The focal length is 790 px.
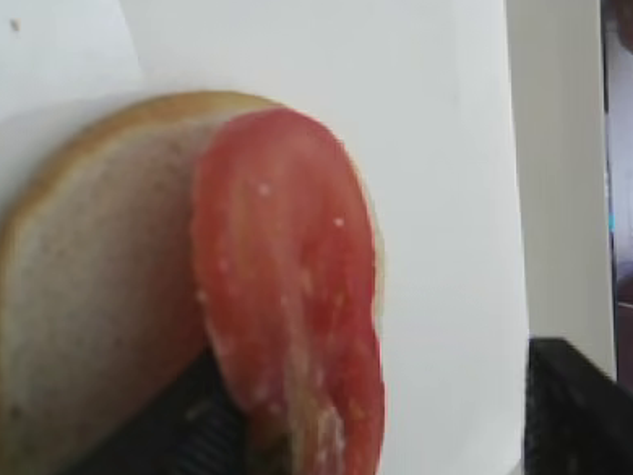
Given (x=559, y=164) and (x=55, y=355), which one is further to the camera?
(x=559, y=164)

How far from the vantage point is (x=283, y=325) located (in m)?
0.11

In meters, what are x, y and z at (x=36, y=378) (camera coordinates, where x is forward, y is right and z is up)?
(0.129, -0.043, -0.022)

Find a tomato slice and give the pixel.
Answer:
(296, 347)

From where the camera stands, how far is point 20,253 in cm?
12.5

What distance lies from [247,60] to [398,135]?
0.152 feet

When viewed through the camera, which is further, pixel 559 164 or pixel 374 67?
pixel 559 164

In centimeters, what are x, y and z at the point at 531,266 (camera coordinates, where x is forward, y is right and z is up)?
(23.1, 6.4, -0.9)

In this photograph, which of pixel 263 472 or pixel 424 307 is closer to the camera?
pixel 263 472

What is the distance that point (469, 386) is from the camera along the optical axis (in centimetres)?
22.3

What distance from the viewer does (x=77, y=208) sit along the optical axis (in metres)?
0.13

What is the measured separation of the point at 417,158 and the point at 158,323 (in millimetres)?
84

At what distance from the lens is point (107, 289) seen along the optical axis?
134 millimetres

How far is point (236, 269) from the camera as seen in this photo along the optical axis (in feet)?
0.36

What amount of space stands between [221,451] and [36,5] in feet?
0.26

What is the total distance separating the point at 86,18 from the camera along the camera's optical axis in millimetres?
140

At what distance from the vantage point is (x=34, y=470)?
13.1 centimetres
